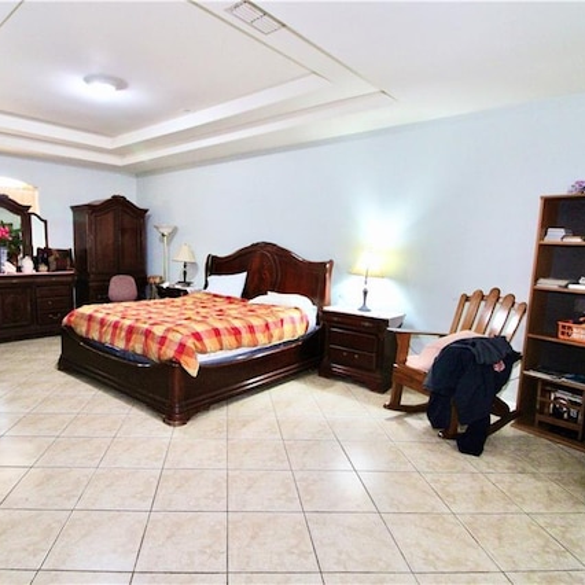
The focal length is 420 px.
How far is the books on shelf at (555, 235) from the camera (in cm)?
302.9
